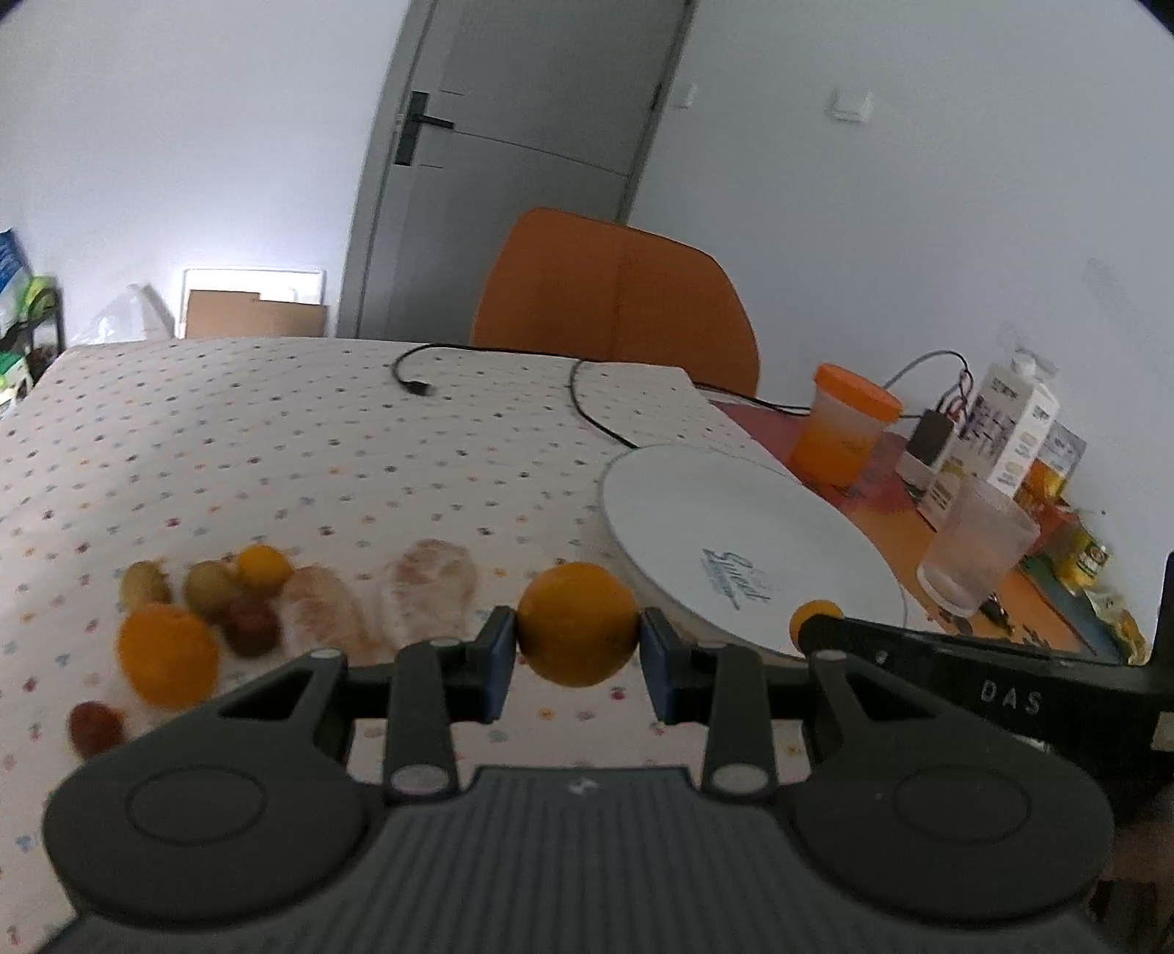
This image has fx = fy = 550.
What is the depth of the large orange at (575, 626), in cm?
15.0
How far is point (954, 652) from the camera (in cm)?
12.6
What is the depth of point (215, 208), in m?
1.147
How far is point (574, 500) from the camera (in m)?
0.356
